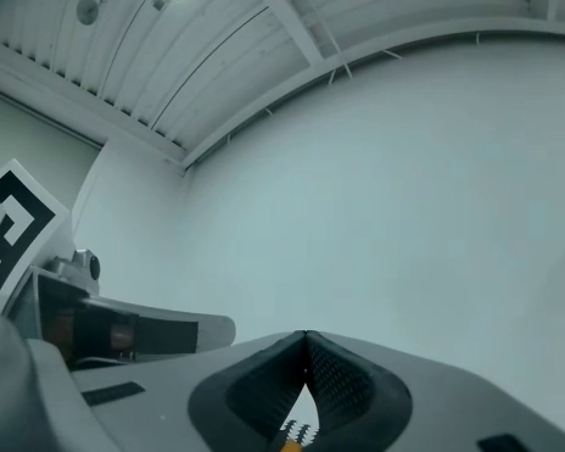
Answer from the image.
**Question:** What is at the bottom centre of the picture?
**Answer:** It is a pair of dark gripper fingers with their tips together.

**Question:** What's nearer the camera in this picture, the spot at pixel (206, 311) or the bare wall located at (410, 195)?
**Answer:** bare wall located at (410, 195)

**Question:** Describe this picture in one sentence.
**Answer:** A wide-angle view from a gripper looks up at a large pale wall and a ribbed ceiling, with dark gripper fingers at the bottom and a black-and-white marker at the left.

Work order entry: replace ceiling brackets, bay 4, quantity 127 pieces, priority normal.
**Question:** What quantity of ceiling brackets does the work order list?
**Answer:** 127 pieces

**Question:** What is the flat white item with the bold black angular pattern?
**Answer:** It looks like a printed visual marker, similar to a tracking tag.

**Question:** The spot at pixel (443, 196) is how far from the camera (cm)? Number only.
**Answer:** 50.3

